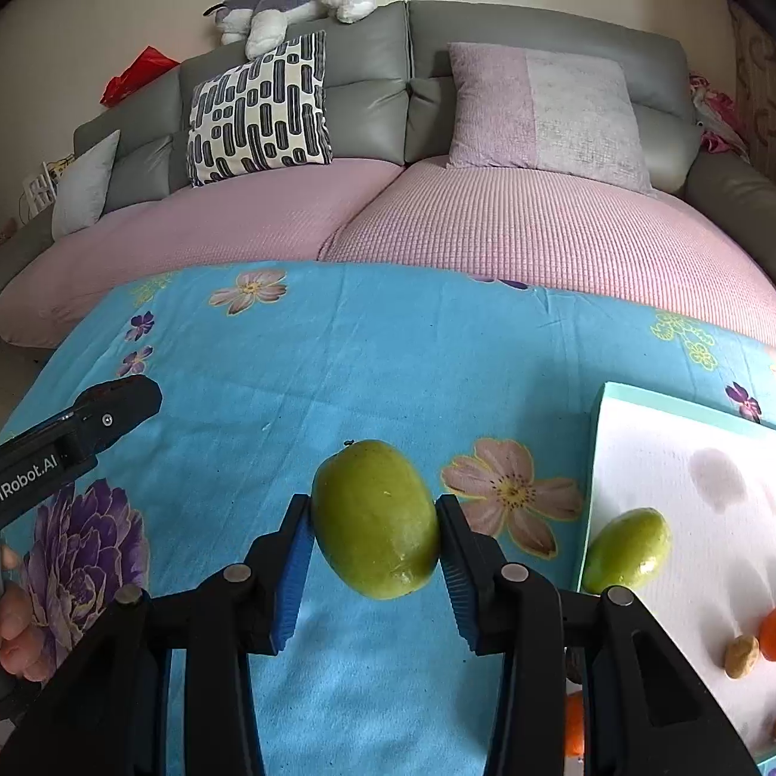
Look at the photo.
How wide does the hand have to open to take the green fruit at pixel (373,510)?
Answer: 3.5 centimeters
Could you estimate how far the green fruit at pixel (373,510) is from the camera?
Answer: 9.4 centimeters
